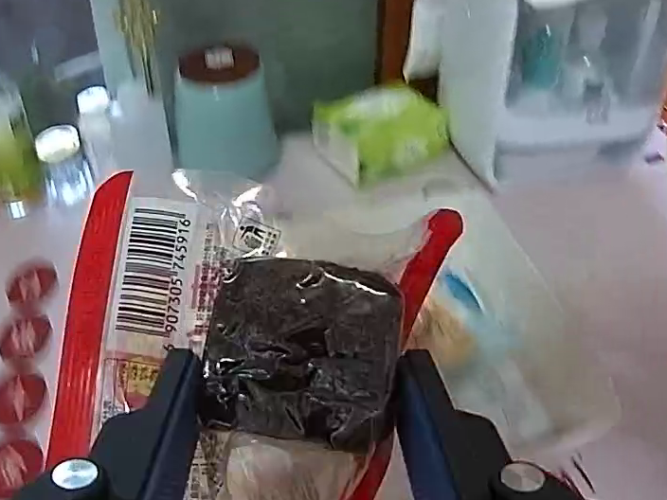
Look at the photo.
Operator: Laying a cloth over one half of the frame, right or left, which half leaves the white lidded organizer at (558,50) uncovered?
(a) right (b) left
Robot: b
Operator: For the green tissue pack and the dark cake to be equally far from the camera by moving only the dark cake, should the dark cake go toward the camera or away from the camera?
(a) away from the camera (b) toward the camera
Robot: a
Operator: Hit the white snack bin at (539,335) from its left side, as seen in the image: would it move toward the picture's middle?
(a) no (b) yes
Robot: a
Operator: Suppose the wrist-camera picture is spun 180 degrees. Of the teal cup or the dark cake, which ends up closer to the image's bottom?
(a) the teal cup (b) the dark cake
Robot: a
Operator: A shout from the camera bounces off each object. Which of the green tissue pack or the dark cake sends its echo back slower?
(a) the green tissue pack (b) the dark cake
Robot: a
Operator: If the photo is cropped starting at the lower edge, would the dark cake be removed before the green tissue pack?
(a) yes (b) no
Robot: a
